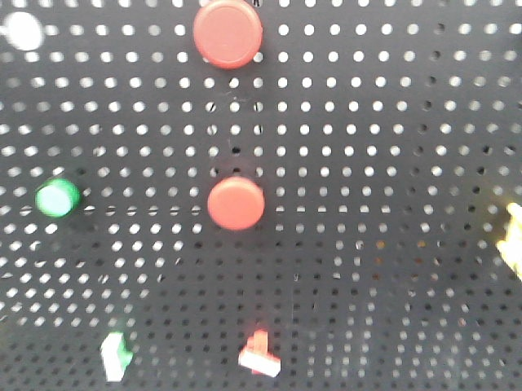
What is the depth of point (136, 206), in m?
0.300
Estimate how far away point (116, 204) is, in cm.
30.0
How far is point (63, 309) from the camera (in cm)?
34.8
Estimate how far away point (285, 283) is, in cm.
33.3
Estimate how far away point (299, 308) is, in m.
0.347
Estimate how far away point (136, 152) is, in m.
0.281
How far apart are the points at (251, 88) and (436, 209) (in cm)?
16.7
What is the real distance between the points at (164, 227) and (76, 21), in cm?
15.0
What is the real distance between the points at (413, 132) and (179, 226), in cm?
18.4
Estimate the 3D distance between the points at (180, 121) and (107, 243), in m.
0.119
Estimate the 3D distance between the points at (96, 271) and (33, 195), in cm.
7.8
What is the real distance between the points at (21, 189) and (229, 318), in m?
0.194
